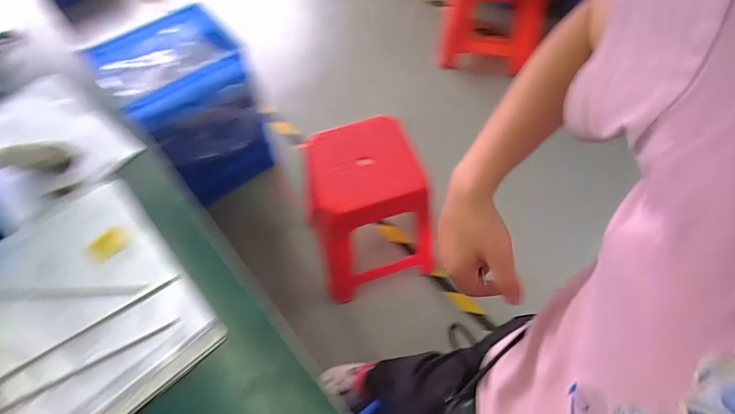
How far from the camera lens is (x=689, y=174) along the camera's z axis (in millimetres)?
191

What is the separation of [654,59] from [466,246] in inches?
7.79

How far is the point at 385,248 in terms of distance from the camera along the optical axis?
132.6 cm

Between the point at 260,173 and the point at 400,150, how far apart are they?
0.566m

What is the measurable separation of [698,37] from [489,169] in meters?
0.179

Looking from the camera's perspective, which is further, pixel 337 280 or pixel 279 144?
pixel 279 144

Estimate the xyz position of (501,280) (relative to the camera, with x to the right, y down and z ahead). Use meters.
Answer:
(0.117, 0.065, 0.368)

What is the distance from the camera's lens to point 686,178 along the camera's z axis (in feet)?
0.632

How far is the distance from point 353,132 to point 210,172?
470mm

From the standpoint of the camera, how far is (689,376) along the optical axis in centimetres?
18.5

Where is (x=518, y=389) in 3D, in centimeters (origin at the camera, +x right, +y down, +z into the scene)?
(12.9, 15.6, 36.1)

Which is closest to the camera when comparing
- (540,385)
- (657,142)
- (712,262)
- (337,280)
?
(712,262)

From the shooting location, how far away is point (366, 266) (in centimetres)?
130.2

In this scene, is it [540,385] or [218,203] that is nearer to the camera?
[540,385]

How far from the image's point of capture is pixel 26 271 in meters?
0.566

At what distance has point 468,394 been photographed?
0.416 meters

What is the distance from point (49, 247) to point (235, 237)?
0.783 metres

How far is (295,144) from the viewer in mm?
1549

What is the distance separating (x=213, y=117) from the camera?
114.5cm

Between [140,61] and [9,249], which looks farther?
[140,61]

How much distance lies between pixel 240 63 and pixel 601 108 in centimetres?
101.6

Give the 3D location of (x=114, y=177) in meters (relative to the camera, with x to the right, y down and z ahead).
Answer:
(-0.387, -0.046, 0.644)

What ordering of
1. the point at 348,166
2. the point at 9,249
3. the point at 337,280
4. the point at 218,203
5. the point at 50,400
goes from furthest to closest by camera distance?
the point at 218,203 > the point at 337,280 > the point at 348,166 > the point at 9,249 > the point at 50,400
